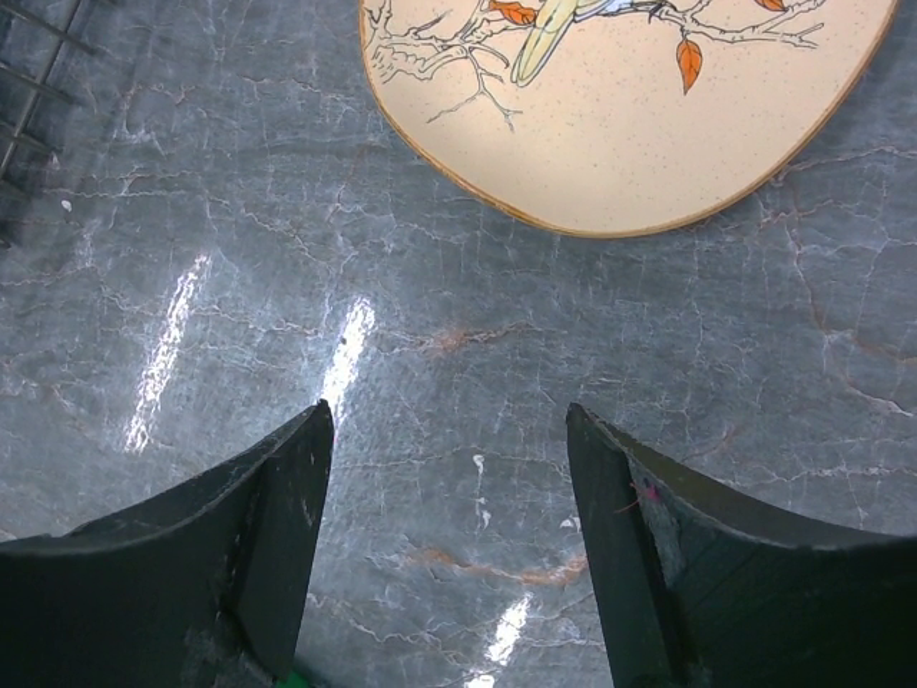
<question>Test item: indicate whether the cream plate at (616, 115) is located left or right of the gripper.</question>
<answer>right</answer>
<question>Looking down the gripper's axis, how far ahead of the tips is the cream plate? Roughly is fine.</question>
<answer>5 inches</answer>
